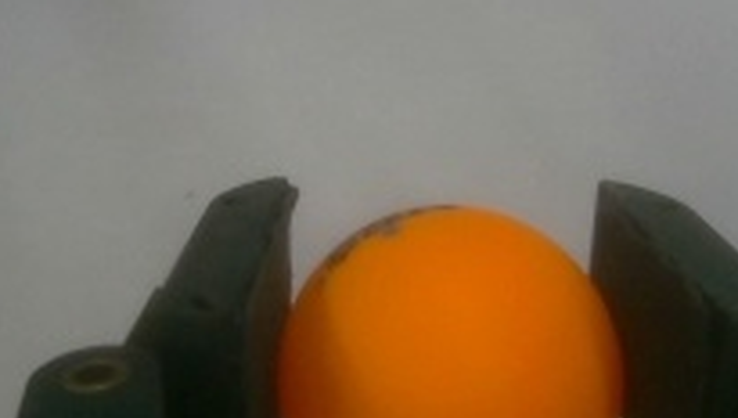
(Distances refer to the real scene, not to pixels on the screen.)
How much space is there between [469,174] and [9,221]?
0.288ft

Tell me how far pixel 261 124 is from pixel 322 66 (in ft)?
0.060

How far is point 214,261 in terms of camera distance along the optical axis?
0.259 feet

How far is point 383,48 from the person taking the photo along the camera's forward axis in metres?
0.164

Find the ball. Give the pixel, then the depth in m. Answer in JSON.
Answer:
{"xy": [455, 369], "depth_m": 0.066}

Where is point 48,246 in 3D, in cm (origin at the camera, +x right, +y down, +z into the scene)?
(-5.9, 0.7, 14.5)

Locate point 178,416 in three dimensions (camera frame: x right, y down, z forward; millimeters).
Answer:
(-17, 18, 69)

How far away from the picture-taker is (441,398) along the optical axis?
6.6 cm

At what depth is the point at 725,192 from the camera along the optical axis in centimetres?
14.8

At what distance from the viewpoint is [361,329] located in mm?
70

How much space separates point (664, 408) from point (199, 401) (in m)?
0.043

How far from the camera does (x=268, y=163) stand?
15.2cm

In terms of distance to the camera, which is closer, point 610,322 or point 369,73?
point 610,322

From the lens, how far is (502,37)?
165mm

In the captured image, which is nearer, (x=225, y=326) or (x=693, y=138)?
(x=225, y=326)

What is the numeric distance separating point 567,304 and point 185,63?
113 mm

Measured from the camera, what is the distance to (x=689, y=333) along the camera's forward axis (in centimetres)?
7.0
